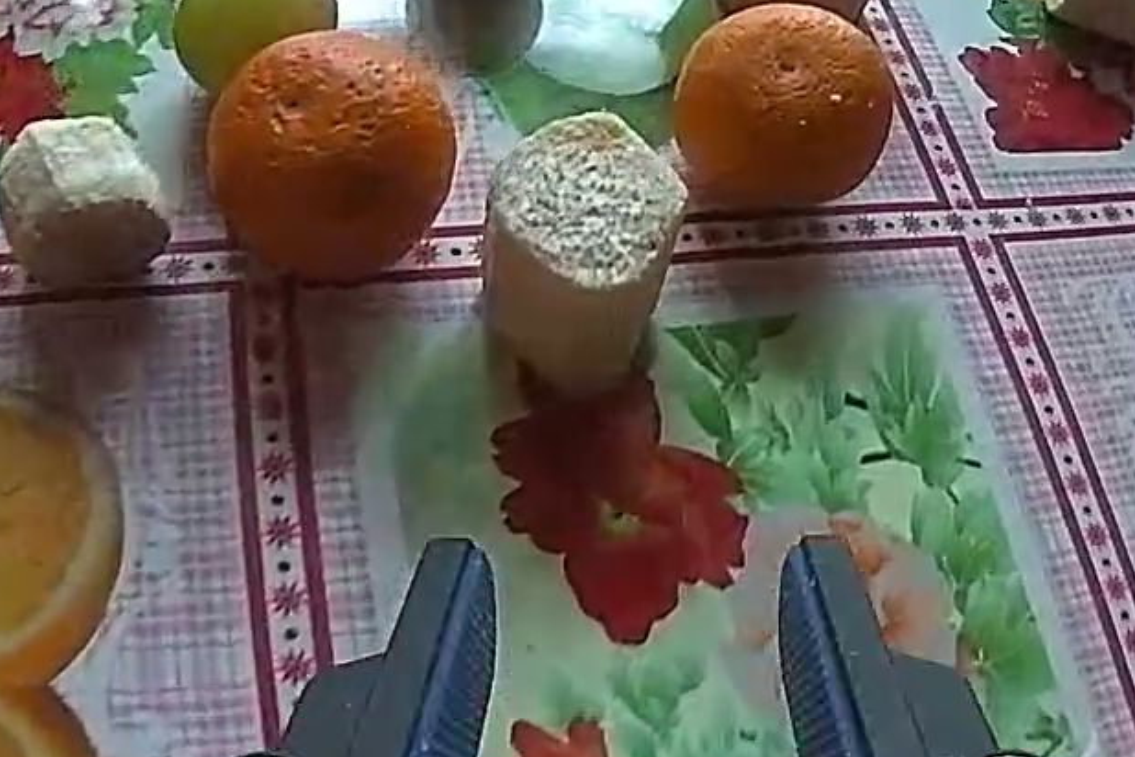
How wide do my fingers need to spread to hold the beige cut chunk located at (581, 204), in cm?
2.4 centimetres or so.
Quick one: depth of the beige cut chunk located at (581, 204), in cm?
It's roughly 14.9 centimetres from the lens.
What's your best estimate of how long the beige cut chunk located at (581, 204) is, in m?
I'd guess 0.038 metres.
